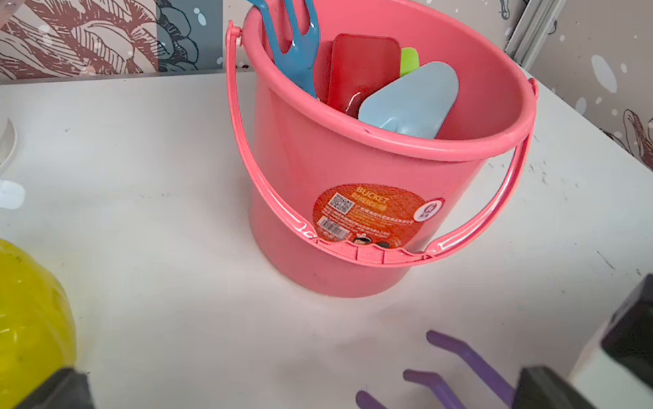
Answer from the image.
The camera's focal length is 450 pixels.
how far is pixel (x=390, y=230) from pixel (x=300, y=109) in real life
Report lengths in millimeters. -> 101 mm.
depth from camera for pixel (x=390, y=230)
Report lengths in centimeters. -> 30.0 cm.
